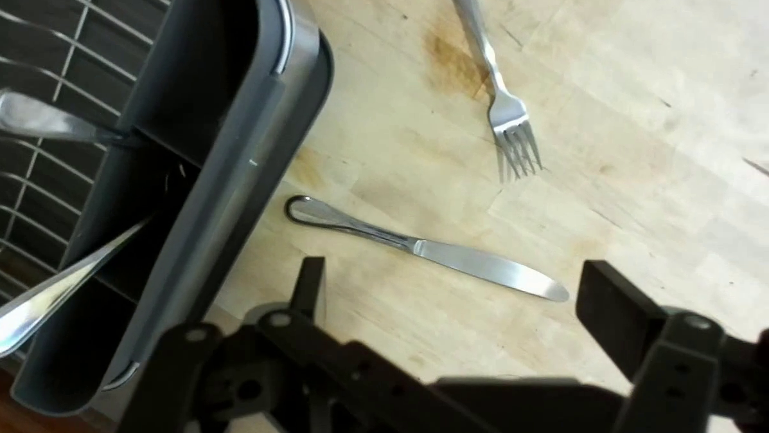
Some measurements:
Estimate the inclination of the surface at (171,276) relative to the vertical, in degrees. Approx. 9°
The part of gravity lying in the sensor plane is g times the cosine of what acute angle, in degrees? Approx. 74°
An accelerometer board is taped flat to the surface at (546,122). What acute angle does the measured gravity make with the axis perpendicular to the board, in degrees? Approx. 0°
